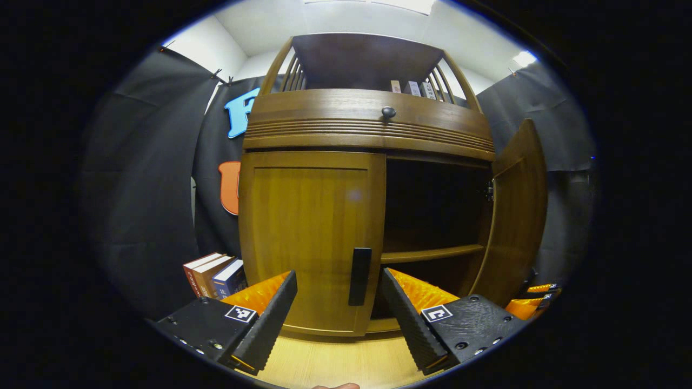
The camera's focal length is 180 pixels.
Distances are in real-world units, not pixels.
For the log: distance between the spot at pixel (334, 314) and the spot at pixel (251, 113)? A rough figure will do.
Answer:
about 558 mm
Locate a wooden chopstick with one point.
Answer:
no wooden chopstick visible
